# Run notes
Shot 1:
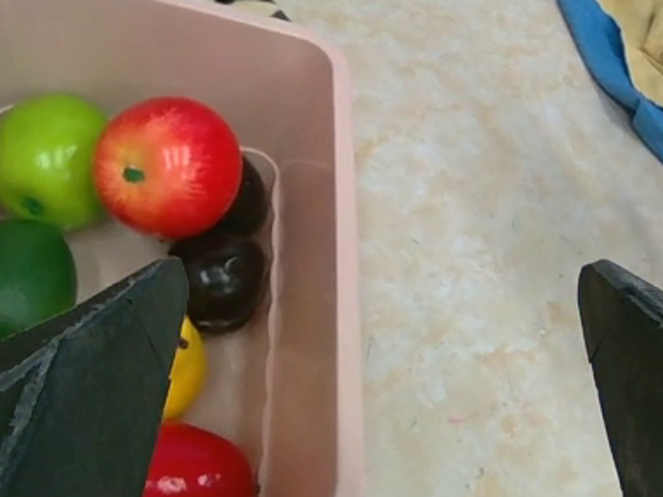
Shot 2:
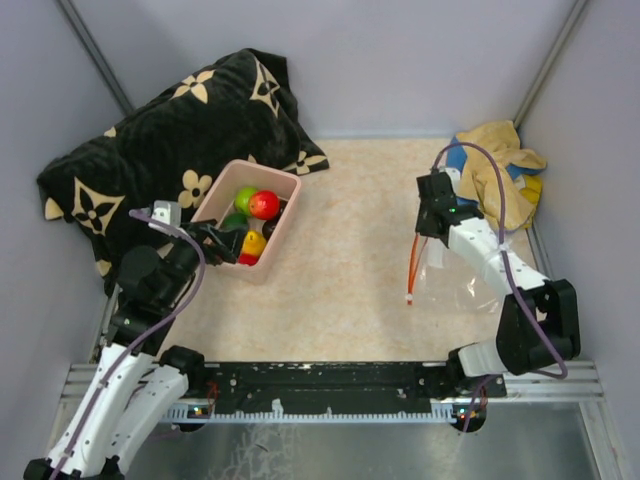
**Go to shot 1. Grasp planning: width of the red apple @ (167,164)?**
It measures about 0.077 m.

